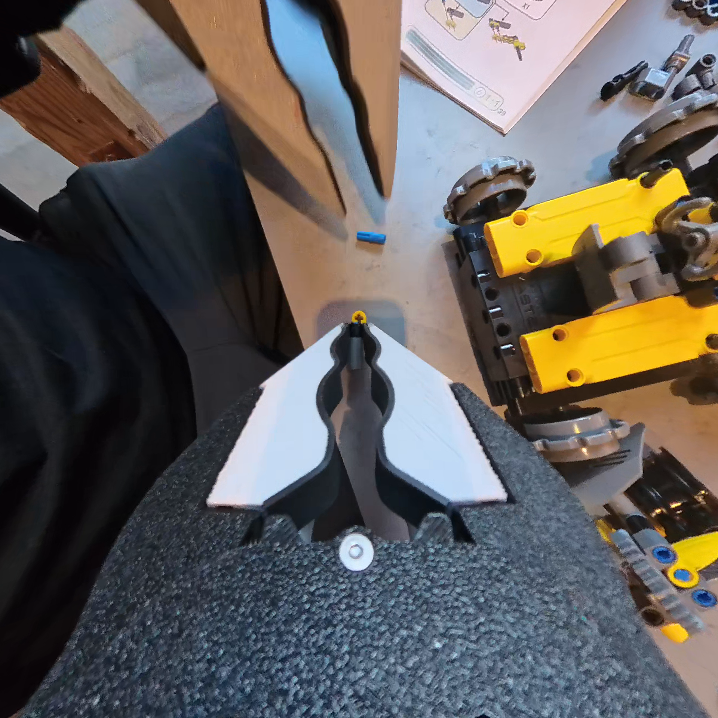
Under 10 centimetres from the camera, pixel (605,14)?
no
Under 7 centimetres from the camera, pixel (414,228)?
no
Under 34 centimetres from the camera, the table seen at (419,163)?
yes
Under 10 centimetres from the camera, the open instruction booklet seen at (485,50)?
no
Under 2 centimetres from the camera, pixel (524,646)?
no
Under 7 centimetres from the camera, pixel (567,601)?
yes
